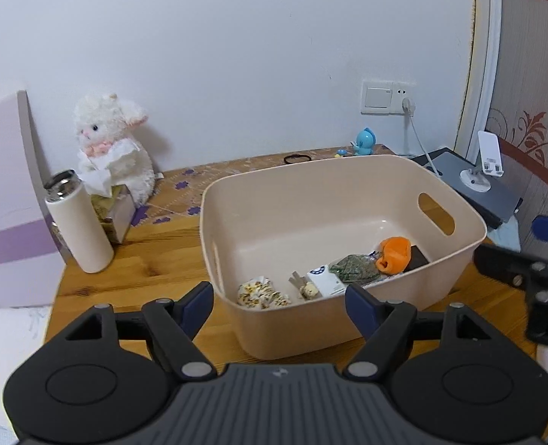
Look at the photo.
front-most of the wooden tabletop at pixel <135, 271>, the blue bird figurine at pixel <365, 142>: the wooden tabletop
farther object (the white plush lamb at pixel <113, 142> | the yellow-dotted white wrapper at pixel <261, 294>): the white plush lamb
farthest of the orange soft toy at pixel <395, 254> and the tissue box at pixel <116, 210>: the tissue box
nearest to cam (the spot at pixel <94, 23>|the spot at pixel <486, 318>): the spot at pixel <486, 318>
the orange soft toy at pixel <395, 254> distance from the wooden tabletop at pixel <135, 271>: 36 cm
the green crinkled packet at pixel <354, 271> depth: 33 cm
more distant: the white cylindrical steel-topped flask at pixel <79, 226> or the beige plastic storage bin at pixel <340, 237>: the beige plastic storage bin
